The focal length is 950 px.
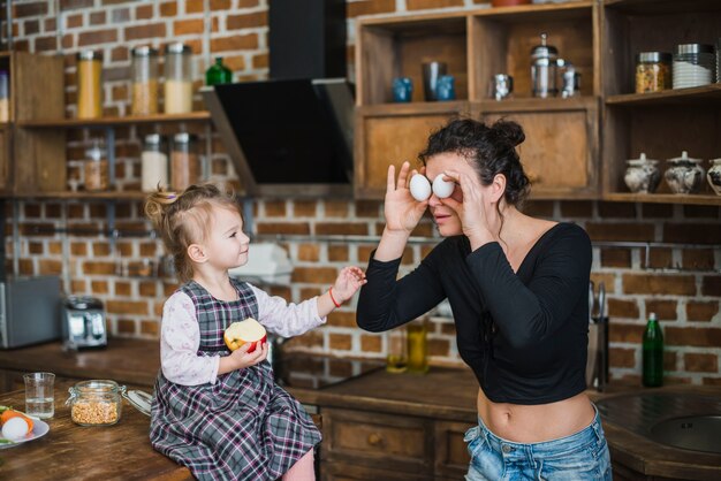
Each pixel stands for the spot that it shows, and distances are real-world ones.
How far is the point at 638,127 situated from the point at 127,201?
7.58ft

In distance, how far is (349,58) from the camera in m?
3.73

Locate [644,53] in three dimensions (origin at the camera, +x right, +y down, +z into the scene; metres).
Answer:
(0.87, -0.58, 2.93)

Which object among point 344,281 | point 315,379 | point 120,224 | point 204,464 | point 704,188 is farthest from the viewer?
point 120,224

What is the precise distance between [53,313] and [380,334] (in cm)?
154

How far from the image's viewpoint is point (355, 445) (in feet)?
10.3

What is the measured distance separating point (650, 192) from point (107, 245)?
254cm

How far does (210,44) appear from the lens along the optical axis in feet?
13.3

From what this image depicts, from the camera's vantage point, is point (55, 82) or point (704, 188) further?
point (55, 82)

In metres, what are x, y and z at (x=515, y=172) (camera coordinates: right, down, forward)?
(0.36, -0.16, 2.20)

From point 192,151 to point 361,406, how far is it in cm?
144

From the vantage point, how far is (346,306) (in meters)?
3.84

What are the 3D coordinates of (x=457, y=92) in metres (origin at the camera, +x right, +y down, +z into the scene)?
(0.36, -0.55, 3.52)

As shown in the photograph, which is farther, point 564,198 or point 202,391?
point 564,198

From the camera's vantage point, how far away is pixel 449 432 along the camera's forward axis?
9.77ft

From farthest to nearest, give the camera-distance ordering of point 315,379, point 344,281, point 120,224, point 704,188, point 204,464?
1. point 120,224
2. point 315,379
3. point 704,188
4. point 344,281
5. point 204,464

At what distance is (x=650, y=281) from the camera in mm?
3264

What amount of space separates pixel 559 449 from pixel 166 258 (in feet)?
8.15

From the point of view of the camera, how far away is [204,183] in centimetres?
239

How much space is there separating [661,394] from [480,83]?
1179 millimetres

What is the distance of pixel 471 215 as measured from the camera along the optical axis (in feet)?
6.65

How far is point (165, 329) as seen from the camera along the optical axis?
2221mm

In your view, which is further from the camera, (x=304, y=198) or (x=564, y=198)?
(x=304, y=198)
